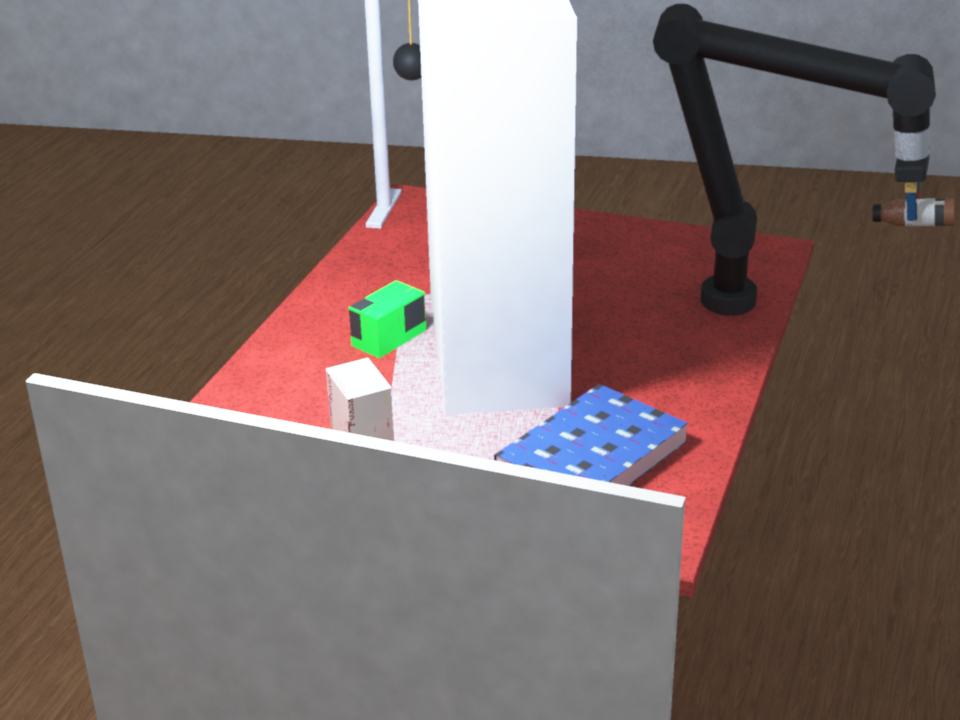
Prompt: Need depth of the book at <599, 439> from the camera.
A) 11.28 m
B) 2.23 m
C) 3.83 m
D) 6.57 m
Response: B

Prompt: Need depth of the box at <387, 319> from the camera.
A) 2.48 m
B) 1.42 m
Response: A

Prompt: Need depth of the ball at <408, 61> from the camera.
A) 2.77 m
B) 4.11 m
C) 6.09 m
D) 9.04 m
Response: A

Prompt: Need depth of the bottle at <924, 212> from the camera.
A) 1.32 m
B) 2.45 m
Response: B

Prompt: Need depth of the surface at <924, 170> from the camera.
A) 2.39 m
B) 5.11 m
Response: A

